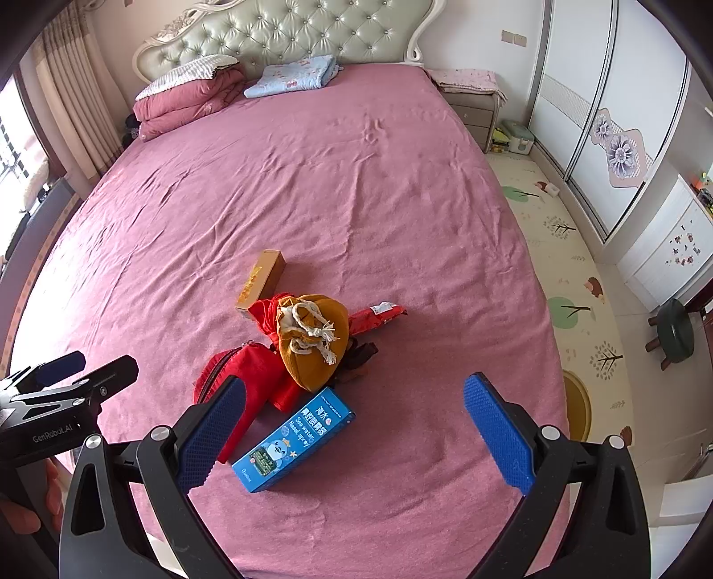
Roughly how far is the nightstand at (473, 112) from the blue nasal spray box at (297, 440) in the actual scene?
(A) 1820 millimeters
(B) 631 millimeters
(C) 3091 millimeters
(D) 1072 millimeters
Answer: A
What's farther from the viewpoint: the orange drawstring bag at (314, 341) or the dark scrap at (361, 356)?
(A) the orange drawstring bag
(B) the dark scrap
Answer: B
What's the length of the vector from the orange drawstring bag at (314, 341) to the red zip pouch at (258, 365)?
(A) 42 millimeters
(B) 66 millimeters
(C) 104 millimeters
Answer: C
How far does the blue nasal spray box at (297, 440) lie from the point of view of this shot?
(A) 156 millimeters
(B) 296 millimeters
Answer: B
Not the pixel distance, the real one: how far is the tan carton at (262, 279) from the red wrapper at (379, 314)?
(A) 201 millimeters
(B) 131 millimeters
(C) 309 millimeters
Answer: A
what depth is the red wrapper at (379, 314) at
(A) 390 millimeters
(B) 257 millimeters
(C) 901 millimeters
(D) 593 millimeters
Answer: A
